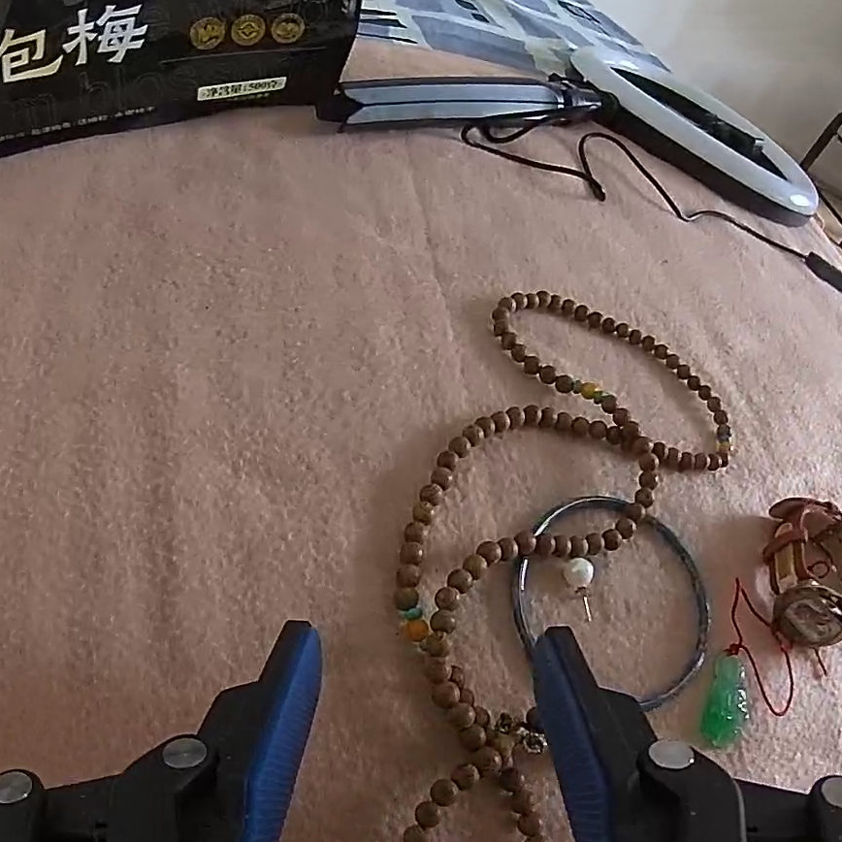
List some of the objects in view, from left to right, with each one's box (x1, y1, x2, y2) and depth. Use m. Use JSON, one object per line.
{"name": "white pearl earring", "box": [563, 558, 597, 623], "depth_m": 0.172}
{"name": "white ring light", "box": [571, 48, 820, 224], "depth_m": 0.368}
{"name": "green jade pendant", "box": [700, 654, 751, 750], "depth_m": 0.162}

